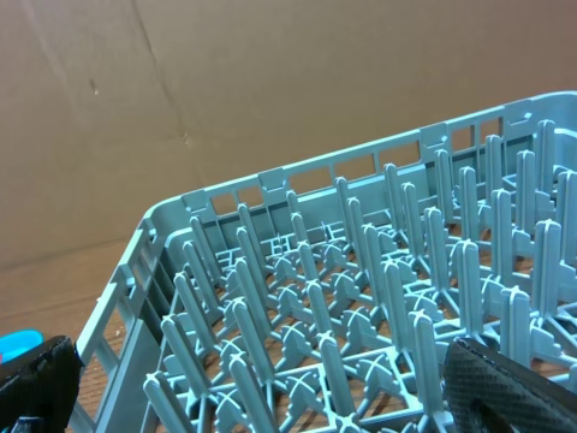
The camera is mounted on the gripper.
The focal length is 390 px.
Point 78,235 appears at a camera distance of 63.4 centimeters.
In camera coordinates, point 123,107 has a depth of 54.6 centimeters.
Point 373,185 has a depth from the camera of 46.4 centimeters.
